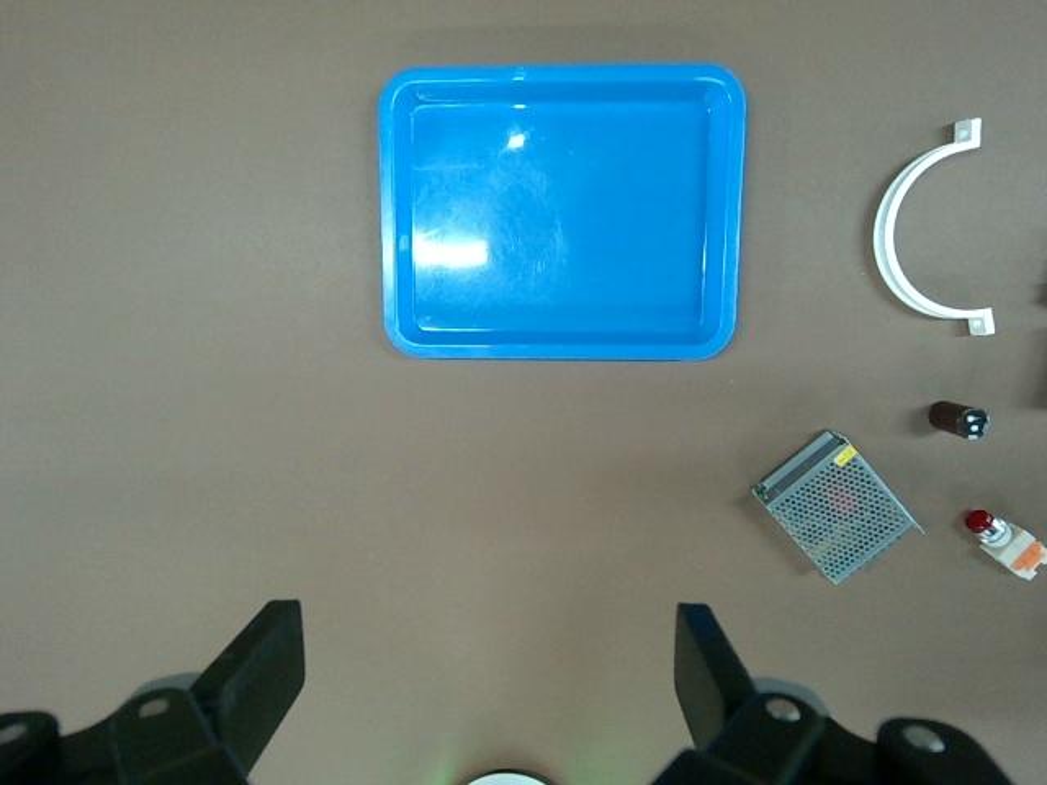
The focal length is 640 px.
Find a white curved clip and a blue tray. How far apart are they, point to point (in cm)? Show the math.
White curved clip: at (969, 130), depth ~ 57.0 cm
Blue tray: at (561, 200), depth ~ 61.1 cm
Difference across the image ~ 37.1 cm
Depth difference = 61.1 - 57.0 = 4.1 cm
Total distance = sqrt(difference across the image**2 + depth difference**2) = sqrt(37.1**2 + 4.1**2) = 37.3 cm
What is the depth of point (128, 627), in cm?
70.2
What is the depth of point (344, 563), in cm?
68.0
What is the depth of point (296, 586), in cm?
68.6
